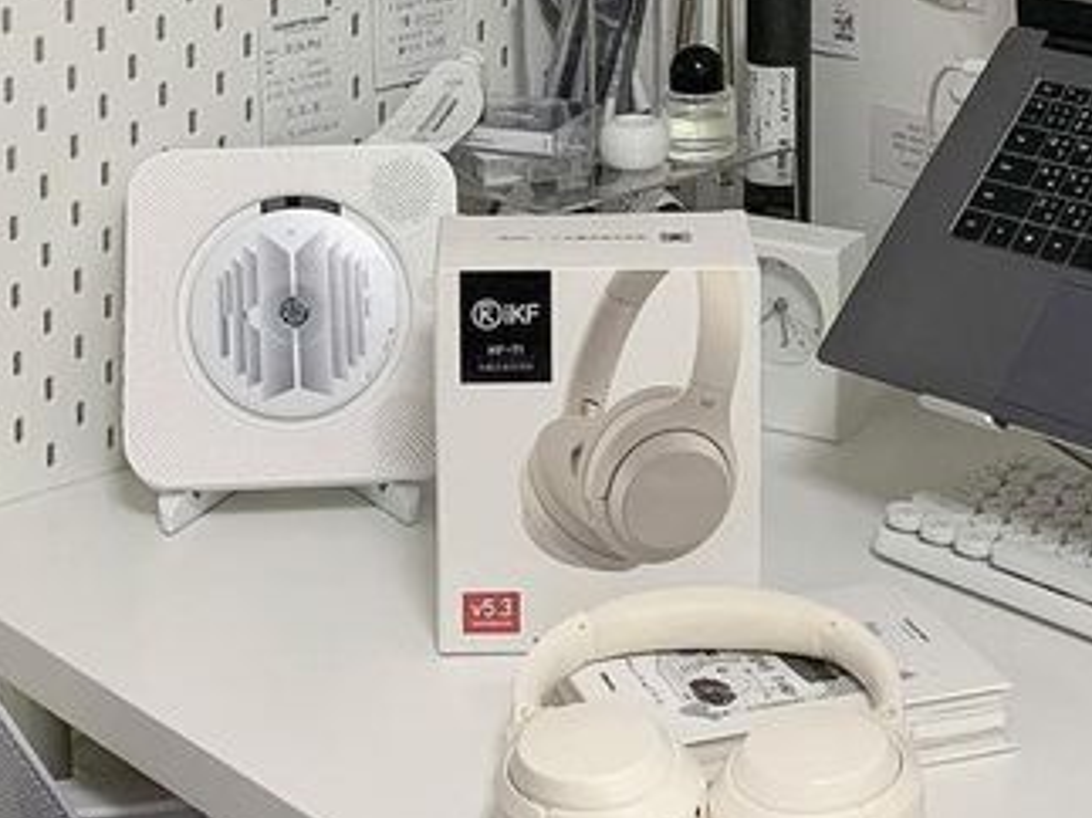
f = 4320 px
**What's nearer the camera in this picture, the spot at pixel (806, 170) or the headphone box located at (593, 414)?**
The headphone box located at (593, 414) is closer to the camera.

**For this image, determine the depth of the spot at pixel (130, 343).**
Maybe 2.48 meters.

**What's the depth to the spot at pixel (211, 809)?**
That's 2.20 meters.

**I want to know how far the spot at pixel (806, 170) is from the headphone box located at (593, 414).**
The distance is about 0.49 meters.

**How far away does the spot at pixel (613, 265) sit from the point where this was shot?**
Estimated at 2.28 meters.

